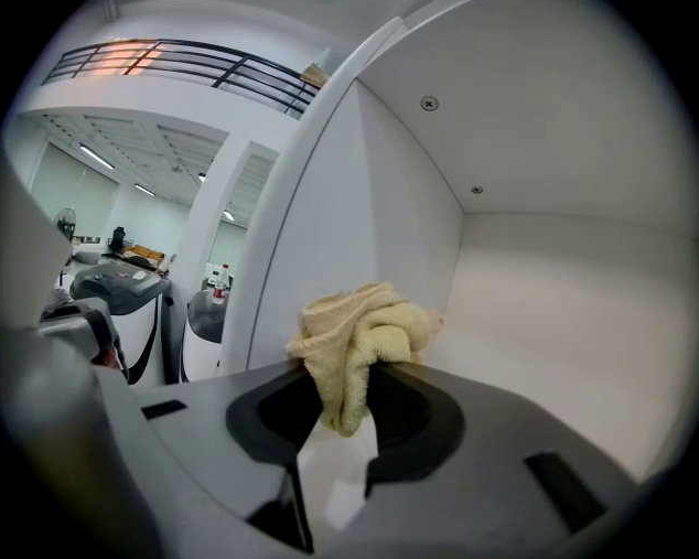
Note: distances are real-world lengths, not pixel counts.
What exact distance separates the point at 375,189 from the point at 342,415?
6.07 inches

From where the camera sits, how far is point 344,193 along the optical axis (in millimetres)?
99

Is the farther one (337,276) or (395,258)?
(395,258)

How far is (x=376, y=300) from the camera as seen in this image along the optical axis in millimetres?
101

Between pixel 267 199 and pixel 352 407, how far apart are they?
0.399ft

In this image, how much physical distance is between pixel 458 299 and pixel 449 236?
0.302 feet

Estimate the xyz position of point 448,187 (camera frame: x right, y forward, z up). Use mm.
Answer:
(129, 181, 120)

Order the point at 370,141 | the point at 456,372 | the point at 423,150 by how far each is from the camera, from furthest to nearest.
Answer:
the point at 456,372, the point at 423,150, the point at 370,141

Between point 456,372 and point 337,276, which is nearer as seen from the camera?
point 337,276

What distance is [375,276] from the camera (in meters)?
0.126

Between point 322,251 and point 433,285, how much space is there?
0.151m

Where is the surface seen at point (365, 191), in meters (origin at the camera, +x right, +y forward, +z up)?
(0.011, 0.107, 0.062)

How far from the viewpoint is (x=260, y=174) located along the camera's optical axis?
1848mm

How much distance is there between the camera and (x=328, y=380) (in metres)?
0.074

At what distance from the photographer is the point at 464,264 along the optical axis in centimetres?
21.7

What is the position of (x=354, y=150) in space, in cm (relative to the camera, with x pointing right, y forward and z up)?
(0.3, 9.6, 8.9)

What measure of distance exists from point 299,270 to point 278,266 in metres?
0.012

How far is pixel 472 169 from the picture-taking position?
137 millimetres

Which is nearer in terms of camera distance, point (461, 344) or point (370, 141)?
point (370, 141)

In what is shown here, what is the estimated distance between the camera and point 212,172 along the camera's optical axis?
991 mm

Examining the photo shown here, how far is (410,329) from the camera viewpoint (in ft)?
0.290

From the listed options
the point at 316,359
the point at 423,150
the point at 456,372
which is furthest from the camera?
the point at 456,372

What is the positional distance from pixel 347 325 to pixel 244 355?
0.201 ft
